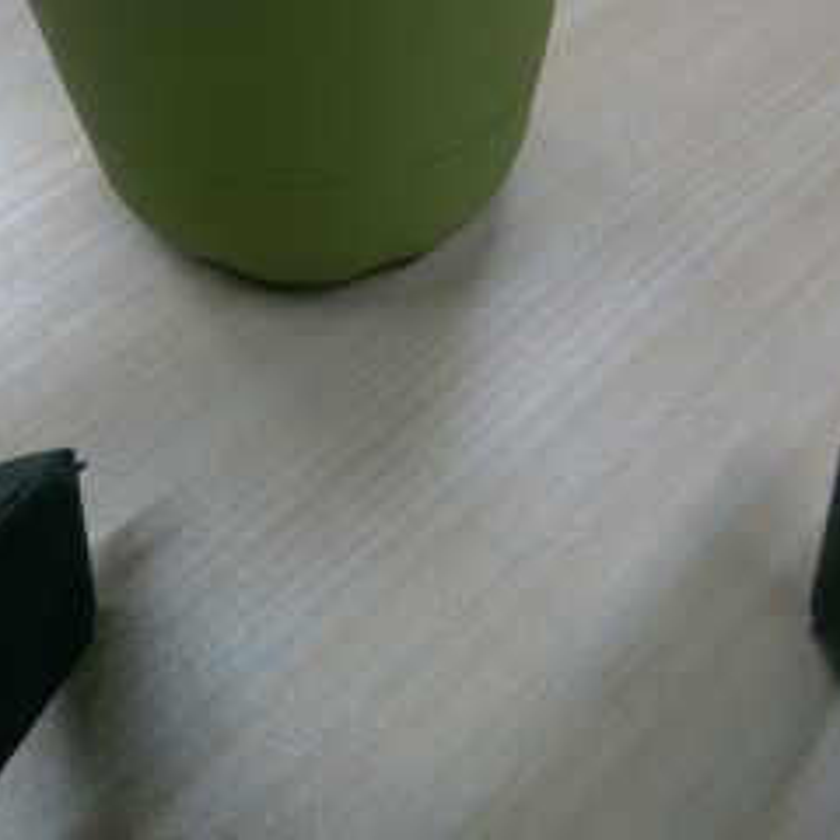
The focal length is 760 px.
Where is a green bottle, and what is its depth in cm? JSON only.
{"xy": [306, 124], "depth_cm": 8.8}
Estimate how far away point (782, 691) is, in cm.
9.3
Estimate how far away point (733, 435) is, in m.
0.110
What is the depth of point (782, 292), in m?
0.121
